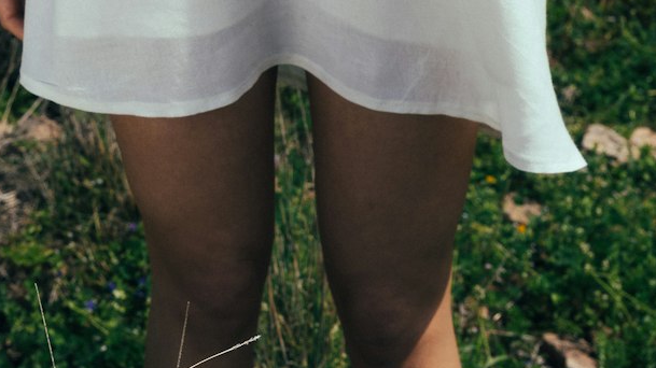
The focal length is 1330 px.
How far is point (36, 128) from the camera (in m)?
3.055
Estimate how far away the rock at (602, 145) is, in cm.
313.7
